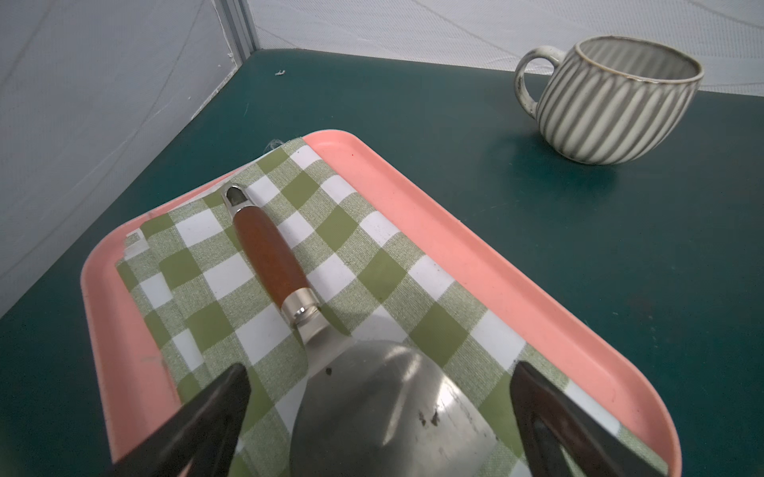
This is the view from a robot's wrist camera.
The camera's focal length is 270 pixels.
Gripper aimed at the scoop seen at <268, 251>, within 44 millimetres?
No.
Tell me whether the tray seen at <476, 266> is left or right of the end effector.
Right.
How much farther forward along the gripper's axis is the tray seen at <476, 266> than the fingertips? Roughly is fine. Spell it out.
Ninety-one millimetres.
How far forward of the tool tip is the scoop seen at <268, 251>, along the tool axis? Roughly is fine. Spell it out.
Seventy-eight millimetres.
